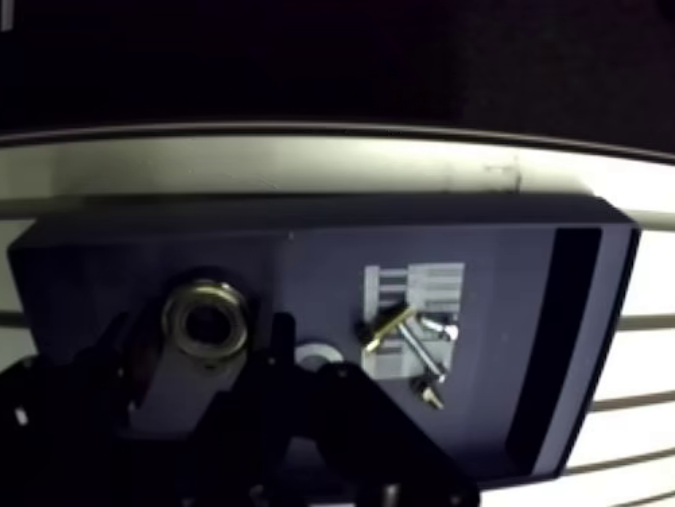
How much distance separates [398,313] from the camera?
18.3 centimetres

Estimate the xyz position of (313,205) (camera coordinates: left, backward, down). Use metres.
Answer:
(0.007, -0.160, -0.015)

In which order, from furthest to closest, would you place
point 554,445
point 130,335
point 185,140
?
point 554,445 → point 185,140 → point 130,335

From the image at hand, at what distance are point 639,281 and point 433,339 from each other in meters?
0.098

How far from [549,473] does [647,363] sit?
75 millimetres

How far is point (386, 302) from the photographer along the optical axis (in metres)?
0.185

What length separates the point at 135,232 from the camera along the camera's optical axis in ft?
0.470

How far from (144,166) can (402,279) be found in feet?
0.318

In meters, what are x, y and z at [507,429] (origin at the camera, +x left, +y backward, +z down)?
(-0.079, -0.219, 0.080)

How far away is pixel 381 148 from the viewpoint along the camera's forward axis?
167mm

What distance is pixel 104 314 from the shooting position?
18.1 cm

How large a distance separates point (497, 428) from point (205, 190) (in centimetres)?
16.2

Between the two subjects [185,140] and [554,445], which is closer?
[185,140]

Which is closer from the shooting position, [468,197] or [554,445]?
[468,197]

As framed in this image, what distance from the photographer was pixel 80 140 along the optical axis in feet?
0.519

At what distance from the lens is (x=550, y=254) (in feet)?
0.598

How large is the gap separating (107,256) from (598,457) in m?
0.268

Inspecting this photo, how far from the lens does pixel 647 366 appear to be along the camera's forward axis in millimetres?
220

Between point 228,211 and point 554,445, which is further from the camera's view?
point 554,445

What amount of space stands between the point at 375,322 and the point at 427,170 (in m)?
0.058

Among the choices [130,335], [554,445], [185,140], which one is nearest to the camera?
[130,335]

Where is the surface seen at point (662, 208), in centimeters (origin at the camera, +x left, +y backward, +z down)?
(-13.5, -18.3, -1.9)

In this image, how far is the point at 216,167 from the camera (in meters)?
0.166
